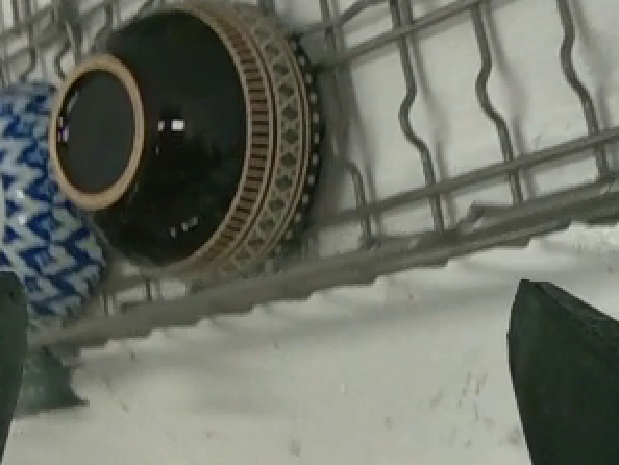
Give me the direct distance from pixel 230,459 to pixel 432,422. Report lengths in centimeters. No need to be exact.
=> around 10 centimeters
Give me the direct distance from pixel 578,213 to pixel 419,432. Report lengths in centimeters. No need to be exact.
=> around 9 centimeters
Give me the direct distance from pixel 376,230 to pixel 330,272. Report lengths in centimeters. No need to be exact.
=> around 2 centimeters
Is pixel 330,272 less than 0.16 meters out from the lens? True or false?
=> false
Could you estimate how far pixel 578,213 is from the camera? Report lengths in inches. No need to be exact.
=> around 11 inches
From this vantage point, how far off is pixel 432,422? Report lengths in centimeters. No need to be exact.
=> around 32 centimeters
